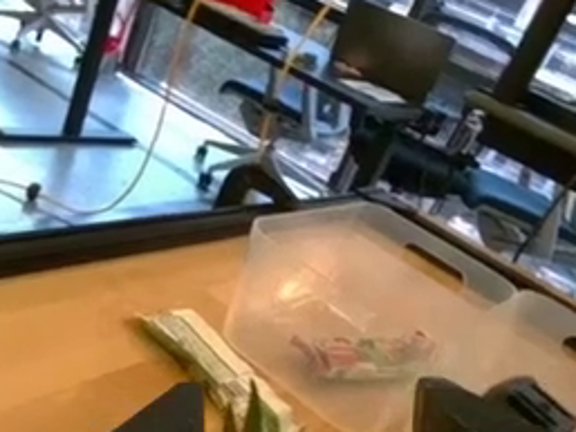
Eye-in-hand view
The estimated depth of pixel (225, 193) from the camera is 2.4 ft.
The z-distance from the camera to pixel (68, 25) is 12.0 ft.
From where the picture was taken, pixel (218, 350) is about 1.4 ft away.
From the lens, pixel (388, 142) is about 7.5 ft away.
